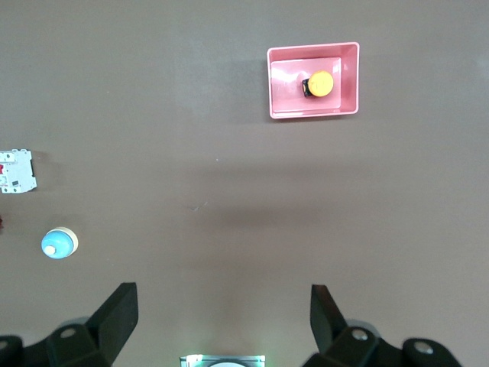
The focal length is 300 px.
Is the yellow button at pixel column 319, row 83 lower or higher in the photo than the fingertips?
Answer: The yellow button at pixel column 319, row 83 is higher in the photo.
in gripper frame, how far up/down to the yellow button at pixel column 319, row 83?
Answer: Go 7.1 inches up.
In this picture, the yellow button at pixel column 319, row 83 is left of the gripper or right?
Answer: Right, that's it.
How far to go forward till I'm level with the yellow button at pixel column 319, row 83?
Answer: 12.5 inches along the approach axis.
